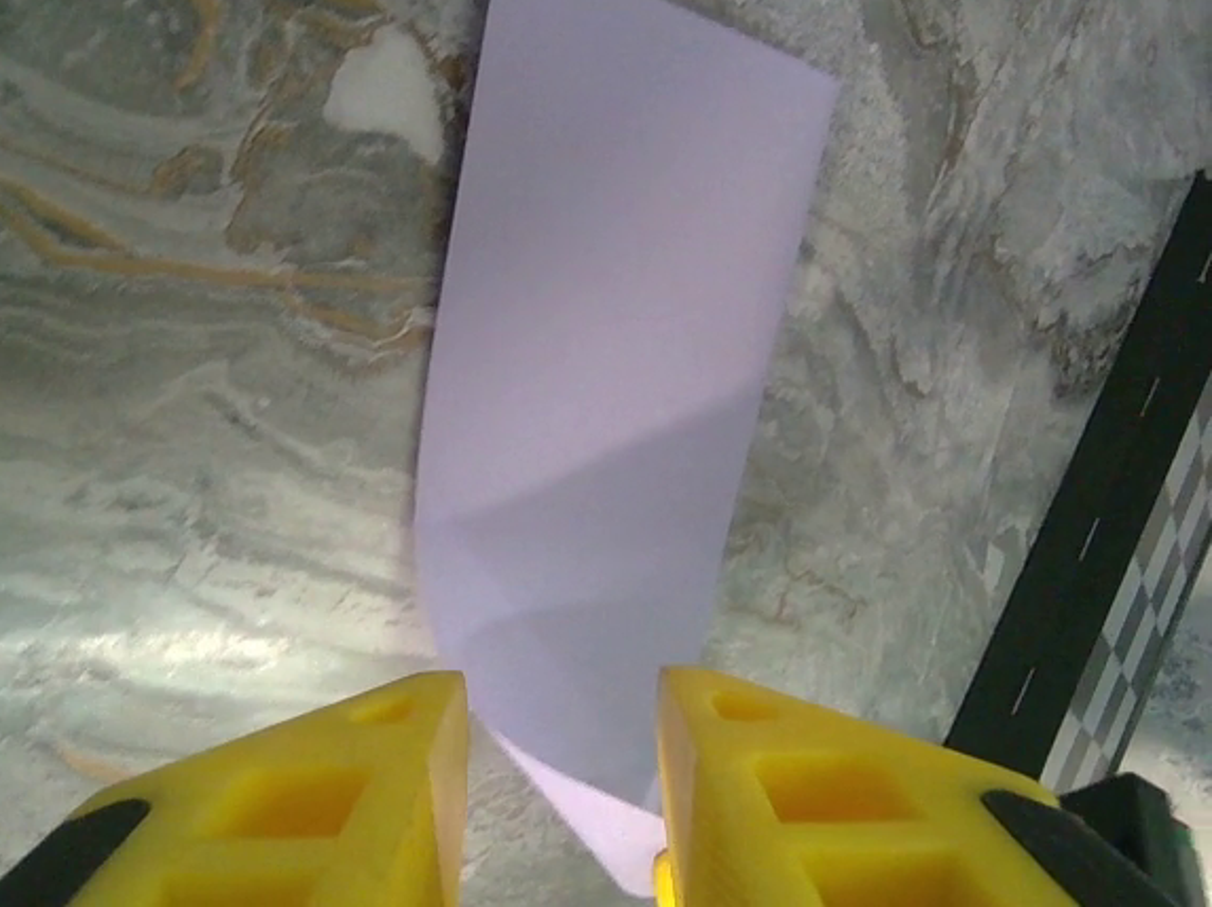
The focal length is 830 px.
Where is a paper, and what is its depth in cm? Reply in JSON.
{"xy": [646, 144], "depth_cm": 16.8}
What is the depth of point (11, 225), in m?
0.10
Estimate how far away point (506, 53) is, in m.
0.14
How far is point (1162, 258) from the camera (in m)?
0.43
